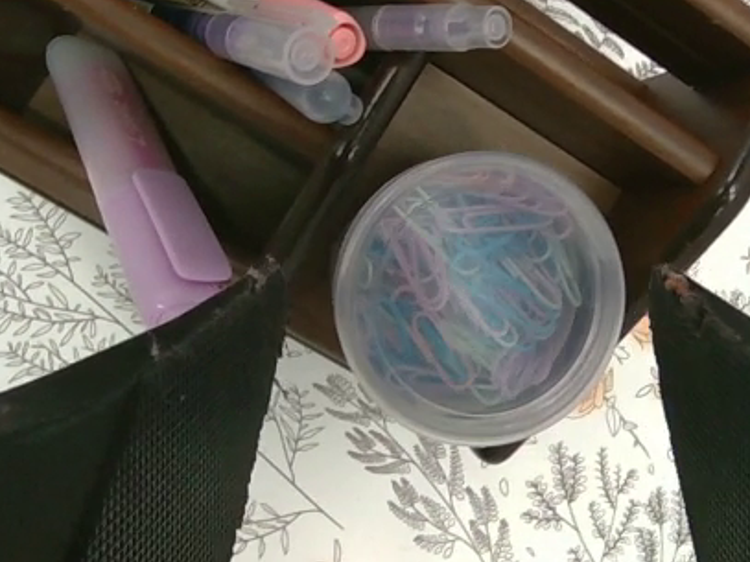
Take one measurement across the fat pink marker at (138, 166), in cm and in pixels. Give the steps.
Real size ≈ 2.1 cm
Edges: (92, 188), (166, 154)
Apparent size = √((166 - 92)² + (188 - 154)²) = 81 px
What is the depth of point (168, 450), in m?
0.093
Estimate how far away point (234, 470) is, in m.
0.118
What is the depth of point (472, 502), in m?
0.287
